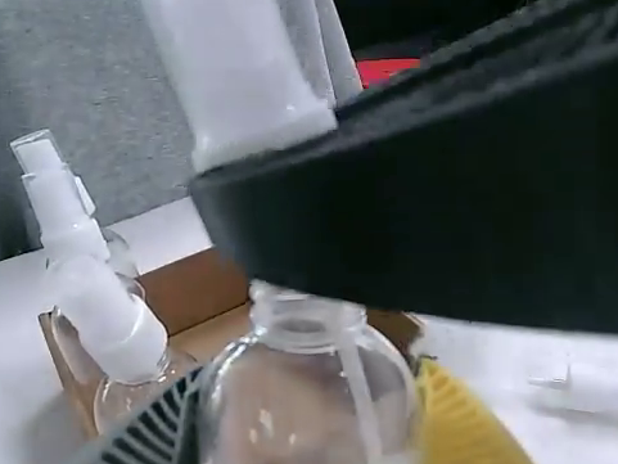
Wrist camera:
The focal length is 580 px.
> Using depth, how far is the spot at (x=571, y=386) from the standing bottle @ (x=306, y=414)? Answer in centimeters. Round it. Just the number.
24
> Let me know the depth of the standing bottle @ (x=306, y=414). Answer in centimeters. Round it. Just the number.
10
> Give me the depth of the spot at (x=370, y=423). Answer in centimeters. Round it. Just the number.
10
